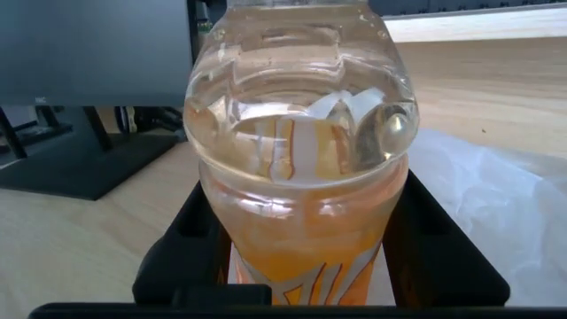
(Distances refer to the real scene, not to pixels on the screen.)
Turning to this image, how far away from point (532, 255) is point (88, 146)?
0.574 metres

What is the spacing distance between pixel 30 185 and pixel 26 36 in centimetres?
20.7

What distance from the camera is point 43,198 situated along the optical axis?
39.3cm

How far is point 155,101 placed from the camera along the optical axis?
0.354 meters

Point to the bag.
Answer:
(496, 195)

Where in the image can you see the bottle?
[301, 133]

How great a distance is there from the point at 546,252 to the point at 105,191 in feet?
1.472

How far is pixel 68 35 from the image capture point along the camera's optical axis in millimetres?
373

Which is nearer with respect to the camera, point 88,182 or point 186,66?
point 186,66

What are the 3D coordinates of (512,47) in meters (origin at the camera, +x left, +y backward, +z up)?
(-0.244, -0.305, 0.121)

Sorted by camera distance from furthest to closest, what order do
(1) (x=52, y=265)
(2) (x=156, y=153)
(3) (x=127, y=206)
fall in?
1. (2) (x=156, y=153)
2. (3) (x=127, y=206)
3. (1) (x=52, y=265)

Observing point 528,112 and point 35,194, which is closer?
point 528,112

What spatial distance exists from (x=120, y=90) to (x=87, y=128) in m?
0.145

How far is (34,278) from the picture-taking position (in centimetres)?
26.4

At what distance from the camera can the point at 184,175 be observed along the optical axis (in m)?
0.407

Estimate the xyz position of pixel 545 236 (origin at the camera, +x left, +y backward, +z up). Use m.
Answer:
(-0.172, -0.189, -0.049)

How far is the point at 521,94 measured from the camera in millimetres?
320

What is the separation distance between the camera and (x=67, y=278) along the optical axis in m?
0.259

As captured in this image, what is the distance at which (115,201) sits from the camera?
1.197ft
